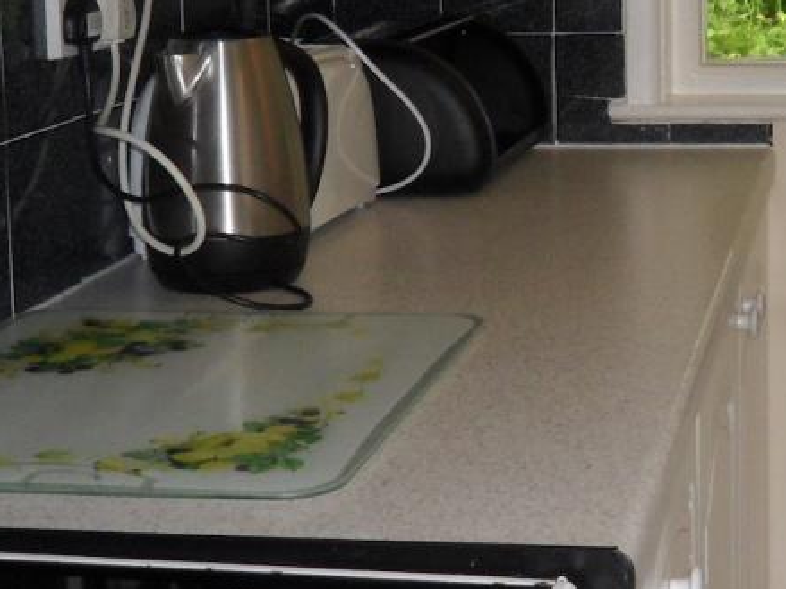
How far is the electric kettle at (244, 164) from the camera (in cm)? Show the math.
Opposite edges: (229, 35), (229, 294)
Physical span ~ 25.1 cm
Span in the image = 294 - 35 = 259 px
Focal length ~ 1890 px
Distance from the camera = focal length * physical span / span in the image = 1890 * 25.1 / 259 = 183.2 cm
